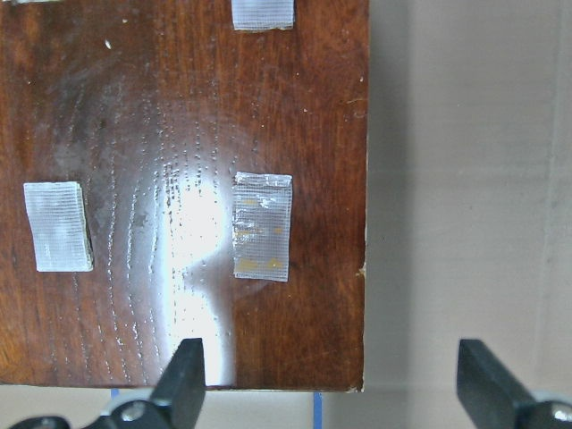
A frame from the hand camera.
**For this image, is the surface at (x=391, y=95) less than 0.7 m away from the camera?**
yes

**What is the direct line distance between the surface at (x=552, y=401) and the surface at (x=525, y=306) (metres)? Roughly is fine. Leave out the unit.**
0.39

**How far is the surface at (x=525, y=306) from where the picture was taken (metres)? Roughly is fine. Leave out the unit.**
0.44

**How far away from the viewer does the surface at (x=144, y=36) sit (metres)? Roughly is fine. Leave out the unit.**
0.23

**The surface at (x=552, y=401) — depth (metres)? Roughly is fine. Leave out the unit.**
0.10

